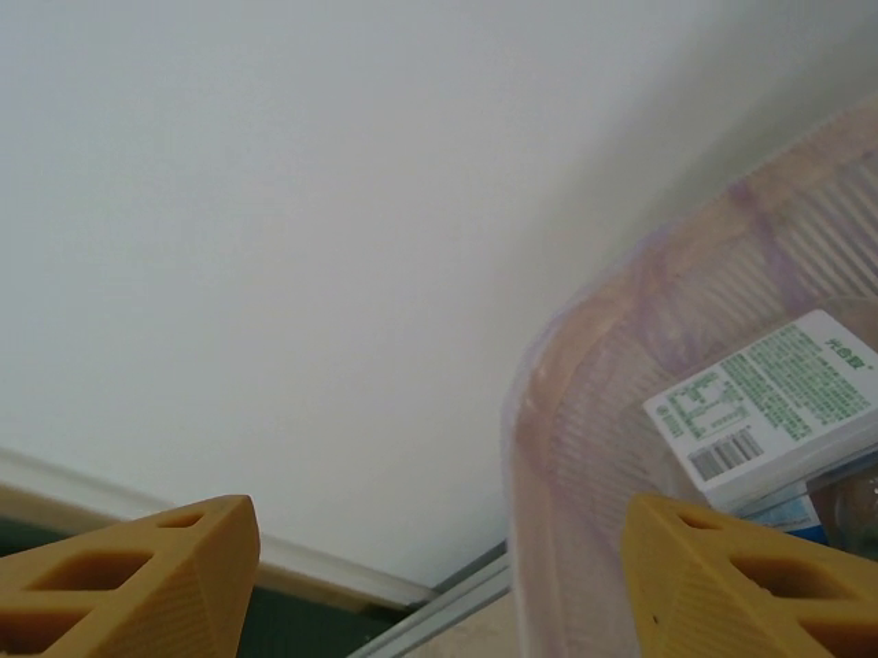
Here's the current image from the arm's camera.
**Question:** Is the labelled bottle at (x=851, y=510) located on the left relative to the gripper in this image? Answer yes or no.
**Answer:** No

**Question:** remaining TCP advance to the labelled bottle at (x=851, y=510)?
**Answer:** 4.5 in

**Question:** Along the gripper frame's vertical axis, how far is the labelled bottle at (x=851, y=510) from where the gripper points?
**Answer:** Down by 4.5 in

